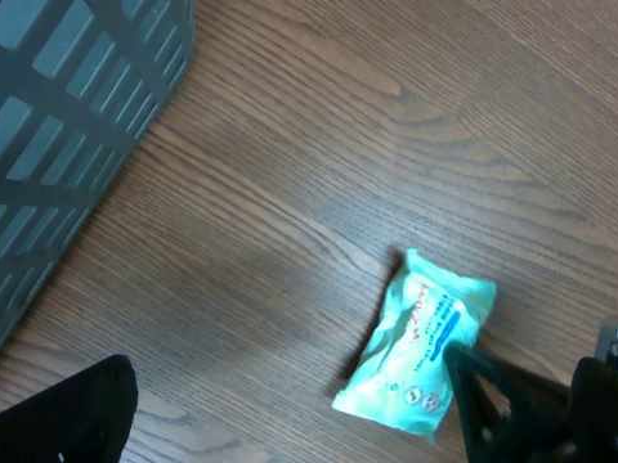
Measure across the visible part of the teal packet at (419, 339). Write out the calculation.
True size ≈ 11.7 cm
Endpoints: (382, 424), (449, 272)
Apparent size = sqrt((449 - 382)^2 + (424 - 272)^2) = 166 px
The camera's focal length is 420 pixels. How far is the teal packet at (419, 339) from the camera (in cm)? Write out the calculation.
Depth = focal length * true size / apparent size = 420 * 11.7 / 166 = 29.6 cm
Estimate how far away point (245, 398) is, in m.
0.30
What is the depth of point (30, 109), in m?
0.13
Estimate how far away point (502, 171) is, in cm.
33.1
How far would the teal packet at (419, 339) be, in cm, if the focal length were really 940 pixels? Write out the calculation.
Depth = focal length * true size / apparent size = 940 * 11.7 / 166 = 66.3 cm
